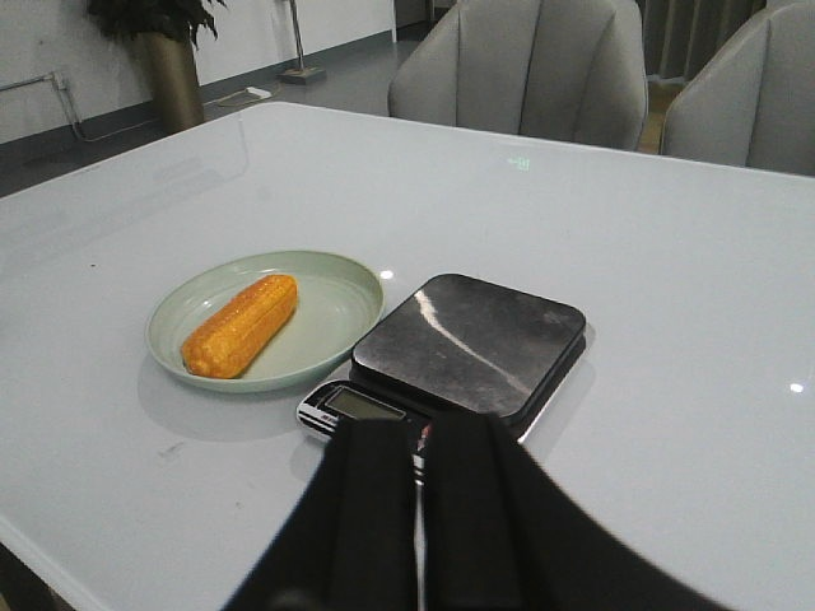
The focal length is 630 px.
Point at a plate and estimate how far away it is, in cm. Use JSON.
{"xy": [340, 295], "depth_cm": 57.4}
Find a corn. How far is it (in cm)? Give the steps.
Pixel: (227, 343)
Edge pixels: (224, 306), (264, 347)
Span in pixels = √((264 − 224)² + (347 − 306)²) = 57 px
Physical span ≈ 4.5 cm
Depth = focal length × physical span / span in pixels = 630 × 4.5 / 57 = 49.7 cm
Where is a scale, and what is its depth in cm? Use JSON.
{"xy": [471, 344], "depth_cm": 45.1}
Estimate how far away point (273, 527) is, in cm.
37.7
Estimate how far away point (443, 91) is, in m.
1.237
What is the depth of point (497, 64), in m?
1.220
